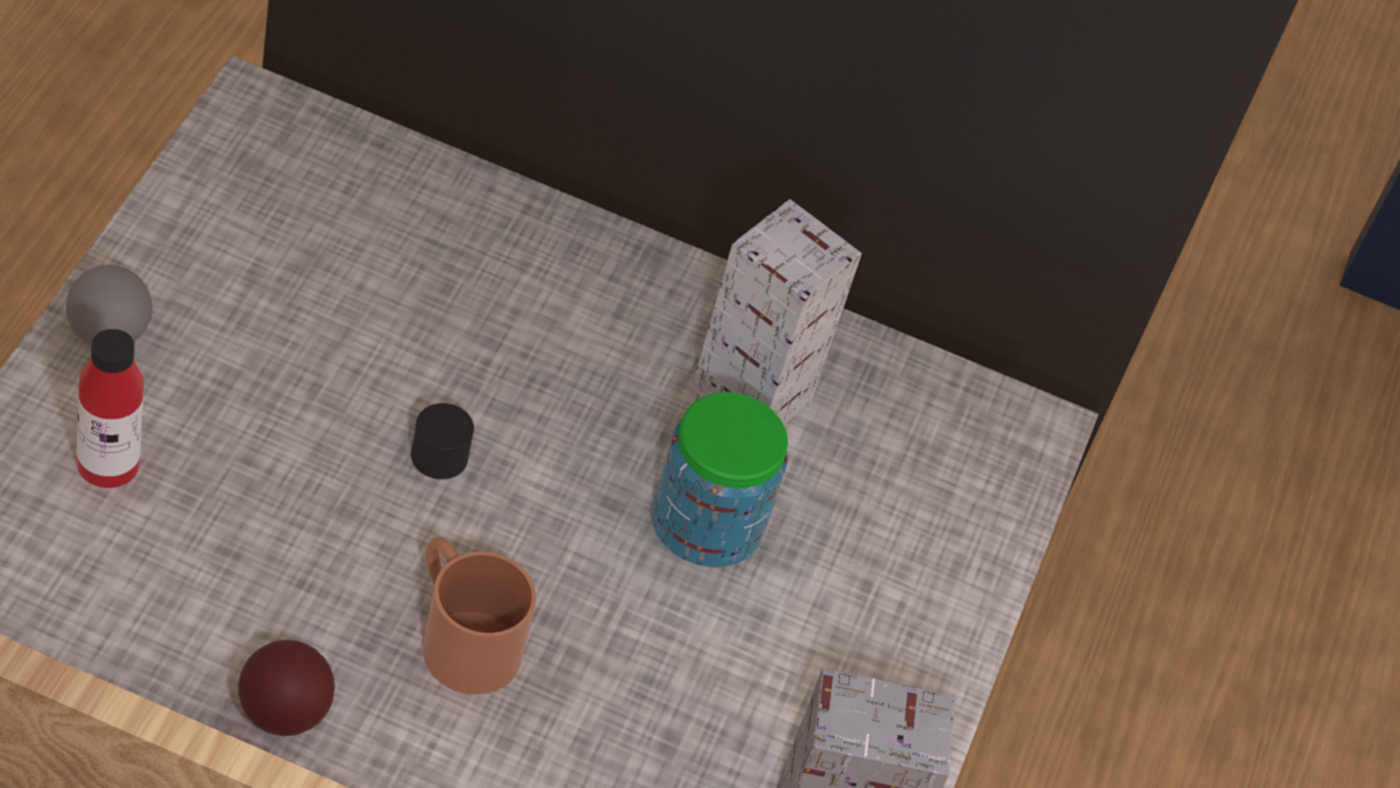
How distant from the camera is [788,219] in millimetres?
2210

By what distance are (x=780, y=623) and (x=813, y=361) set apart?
211mm

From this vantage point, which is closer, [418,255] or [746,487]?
[746,487]

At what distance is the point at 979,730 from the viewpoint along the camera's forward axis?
2.967 meters

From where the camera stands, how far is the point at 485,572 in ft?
6.949

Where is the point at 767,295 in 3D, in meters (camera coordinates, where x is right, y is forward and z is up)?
(0.050, 2.192, 0.073)

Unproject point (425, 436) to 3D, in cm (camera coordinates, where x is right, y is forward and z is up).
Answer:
(-20.4, 220.4, -3.2)

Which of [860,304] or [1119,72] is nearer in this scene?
[1119,72]

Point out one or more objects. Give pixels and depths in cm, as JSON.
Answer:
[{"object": "jar", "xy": [720, 479], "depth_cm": 214.0}, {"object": "box", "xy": [777, 311], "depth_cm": 219.5}]

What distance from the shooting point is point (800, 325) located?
7.204ft

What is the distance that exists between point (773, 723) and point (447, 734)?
238 mm

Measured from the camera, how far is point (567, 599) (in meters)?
2.183

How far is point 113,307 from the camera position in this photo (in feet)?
7.228

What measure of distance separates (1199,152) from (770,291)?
0.363m

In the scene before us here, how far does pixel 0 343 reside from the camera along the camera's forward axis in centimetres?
304.6

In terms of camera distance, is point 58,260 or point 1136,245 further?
point 58,260

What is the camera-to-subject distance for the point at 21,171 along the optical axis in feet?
10.479

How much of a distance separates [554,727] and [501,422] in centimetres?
27.4
